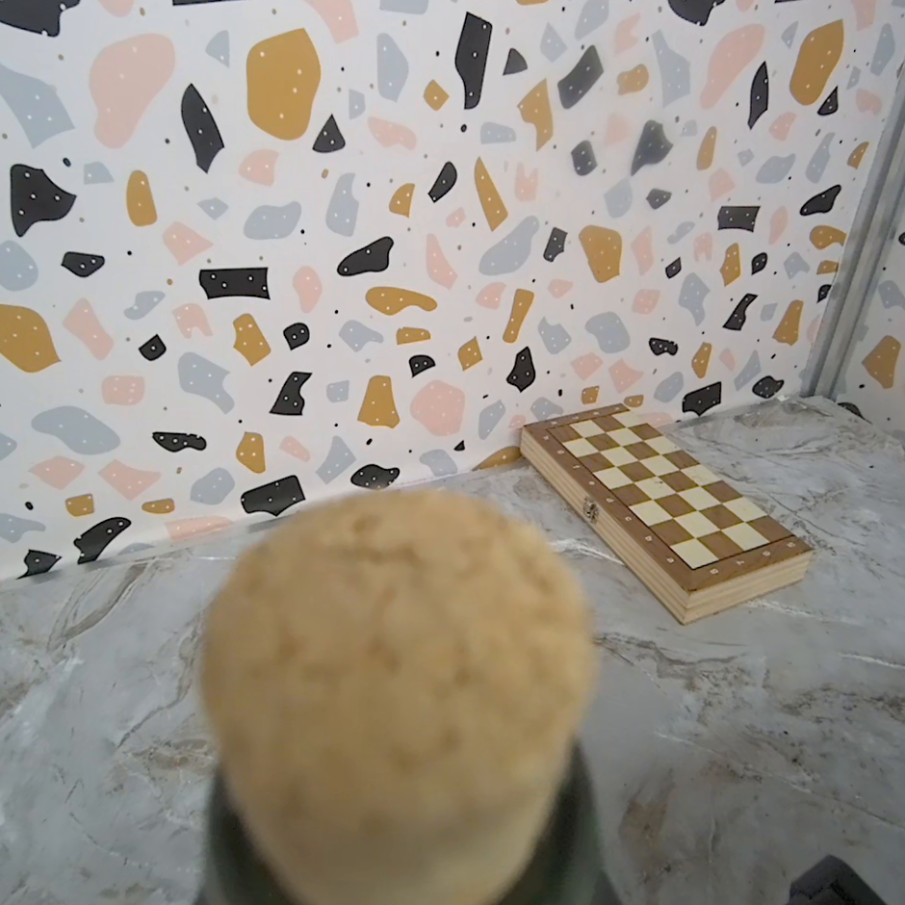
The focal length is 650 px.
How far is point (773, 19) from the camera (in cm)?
56.8
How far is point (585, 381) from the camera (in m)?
0.683
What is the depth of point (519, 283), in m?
0.601
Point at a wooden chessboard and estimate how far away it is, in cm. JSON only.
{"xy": [708, 549], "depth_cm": 50.4}
